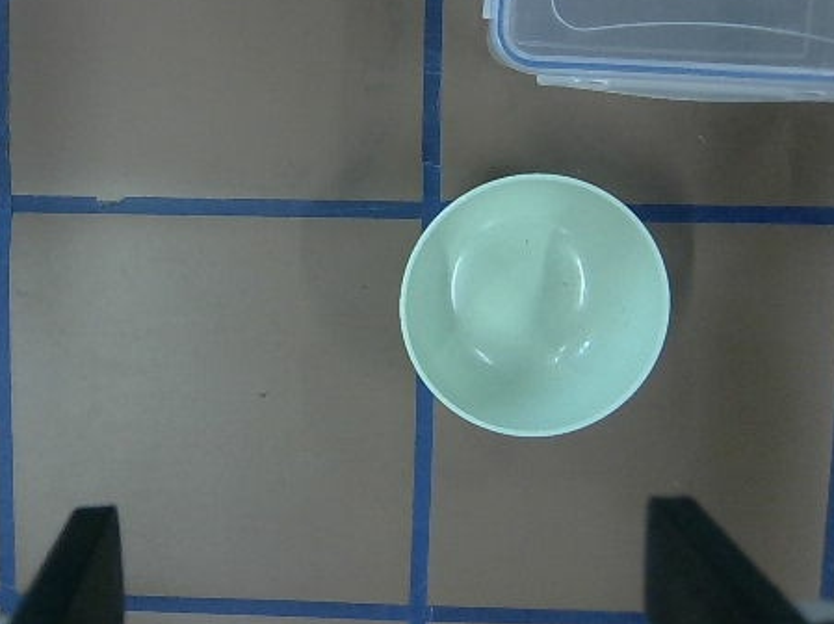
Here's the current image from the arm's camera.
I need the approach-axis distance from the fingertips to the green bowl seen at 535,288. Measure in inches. 12.5 in
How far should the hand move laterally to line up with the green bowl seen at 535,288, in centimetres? Right: 11.0 cm
